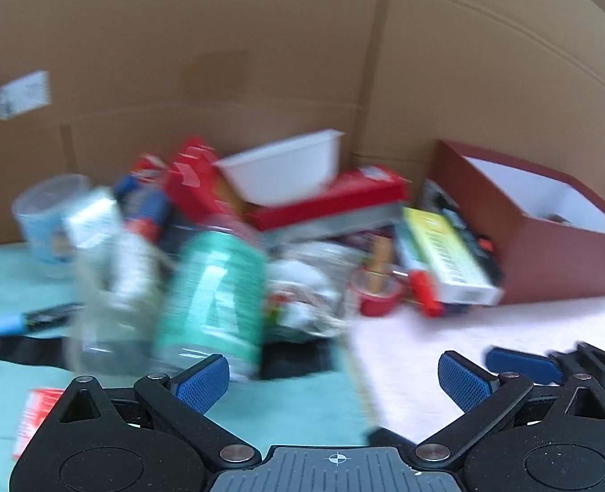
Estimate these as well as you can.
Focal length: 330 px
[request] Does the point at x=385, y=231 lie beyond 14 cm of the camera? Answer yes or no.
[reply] yes
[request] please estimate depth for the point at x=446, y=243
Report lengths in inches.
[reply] Estimated at 11.9 in.
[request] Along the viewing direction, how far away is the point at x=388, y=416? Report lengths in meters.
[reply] About 0.202 m.
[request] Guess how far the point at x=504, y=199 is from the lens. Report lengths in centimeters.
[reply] That's 25.9 cm.
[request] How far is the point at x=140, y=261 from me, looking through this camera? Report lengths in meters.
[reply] 0.221 m, roughly.
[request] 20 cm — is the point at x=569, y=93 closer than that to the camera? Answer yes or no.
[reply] no
